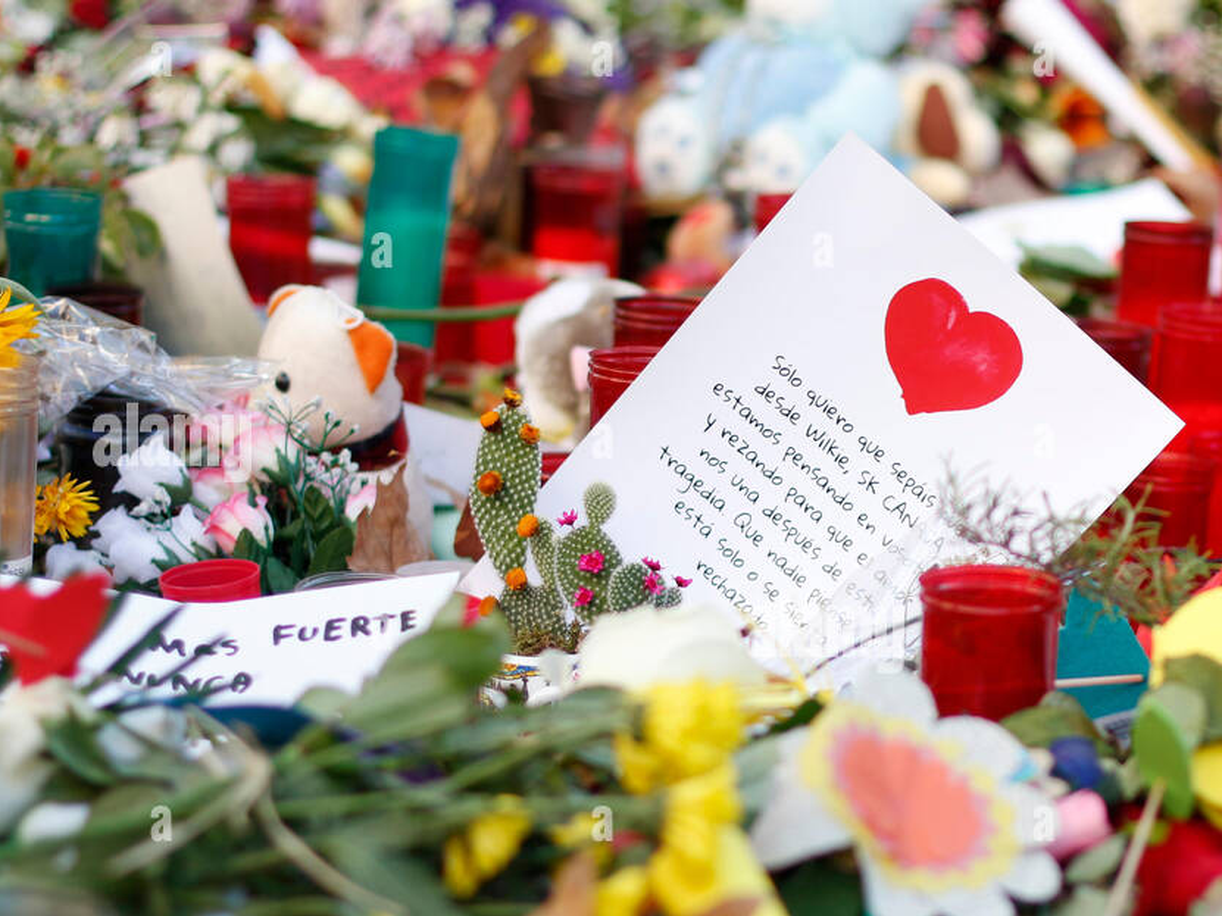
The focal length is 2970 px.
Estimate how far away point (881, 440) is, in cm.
132.5
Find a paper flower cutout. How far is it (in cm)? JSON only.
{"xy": [913, 809], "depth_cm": 105.2}
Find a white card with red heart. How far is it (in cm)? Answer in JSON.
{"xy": [856, 418], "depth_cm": 132.8}
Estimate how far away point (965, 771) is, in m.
1.070
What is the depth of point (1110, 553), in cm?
129.6
